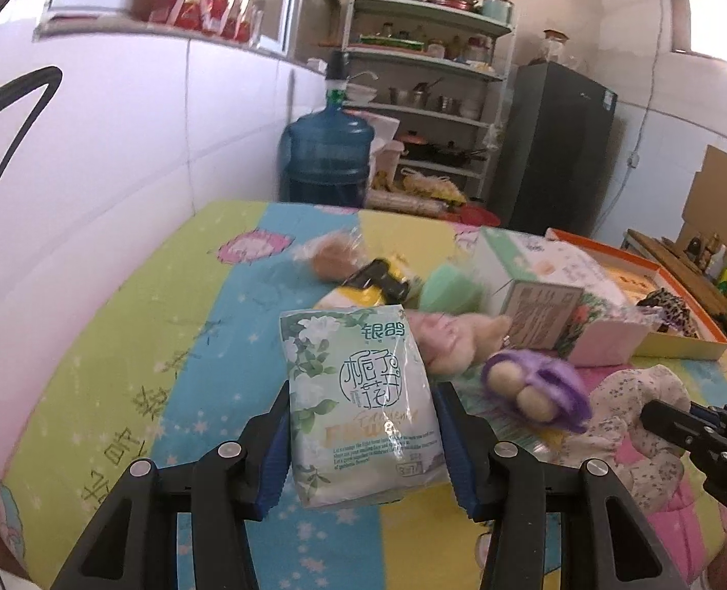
Question: Compute the depth of the spot at [516, 254] in camera coordinates. No need to be exact.
Answer: 0.23 metres

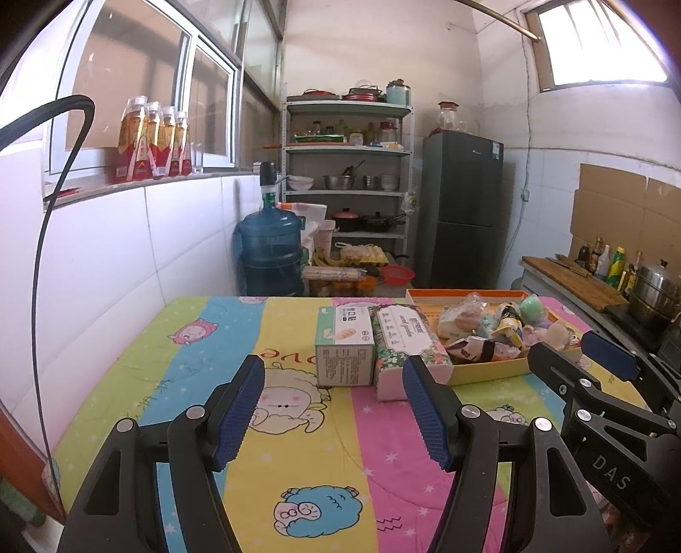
Question: Compute the depth of the spot at [156, 405] in camera coordinates. No need to be exact.
Answer: 0.25 metres

